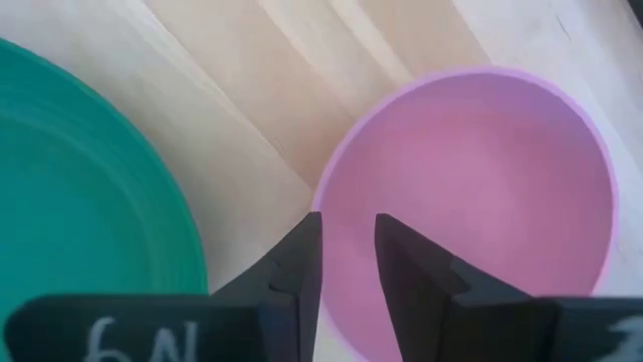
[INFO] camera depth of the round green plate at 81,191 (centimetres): 17.7
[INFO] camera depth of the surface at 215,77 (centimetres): 18.5
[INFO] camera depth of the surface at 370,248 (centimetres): 17.3
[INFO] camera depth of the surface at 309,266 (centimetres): 7.5
